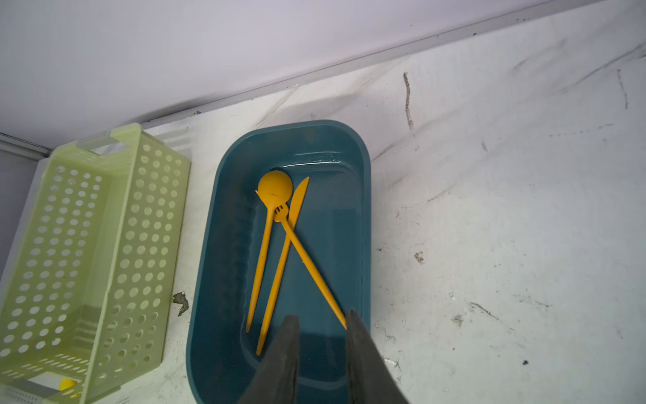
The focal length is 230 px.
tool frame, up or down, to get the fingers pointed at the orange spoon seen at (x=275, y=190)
down
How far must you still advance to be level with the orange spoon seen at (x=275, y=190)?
17.9 cm
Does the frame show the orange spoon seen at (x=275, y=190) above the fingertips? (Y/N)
Y
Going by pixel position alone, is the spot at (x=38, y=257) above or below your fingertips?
above
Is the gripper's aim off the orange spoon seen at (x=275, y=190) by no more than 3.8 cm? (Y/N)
N
